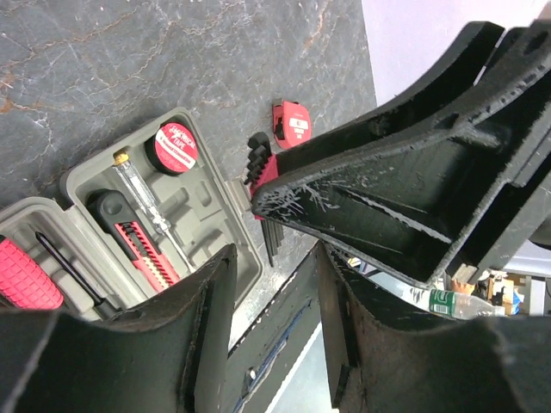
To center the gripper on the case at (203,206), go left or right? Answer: Left.
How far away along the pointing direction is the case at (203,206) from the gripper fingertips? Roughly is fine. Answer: 13 cm.
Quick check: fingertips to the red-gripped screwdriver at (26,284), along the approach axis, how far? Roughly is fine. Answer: 1 cm.
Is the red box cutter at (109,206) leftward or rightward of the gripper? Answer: Left.
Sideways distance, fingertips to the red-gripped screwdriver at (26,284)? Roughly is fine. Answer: Left 15 cm.
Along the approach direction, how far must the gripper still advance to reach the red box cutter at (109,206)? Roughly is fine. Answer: 7 cm.
